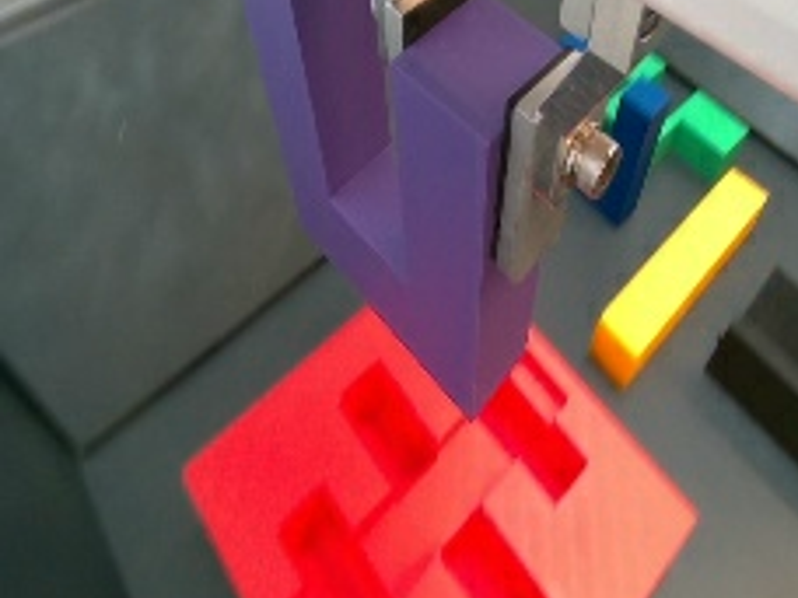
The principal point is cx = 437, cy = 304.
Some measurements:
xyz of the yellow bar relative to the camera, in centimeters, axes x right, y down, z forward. (20.2, -2.3, 44.7)
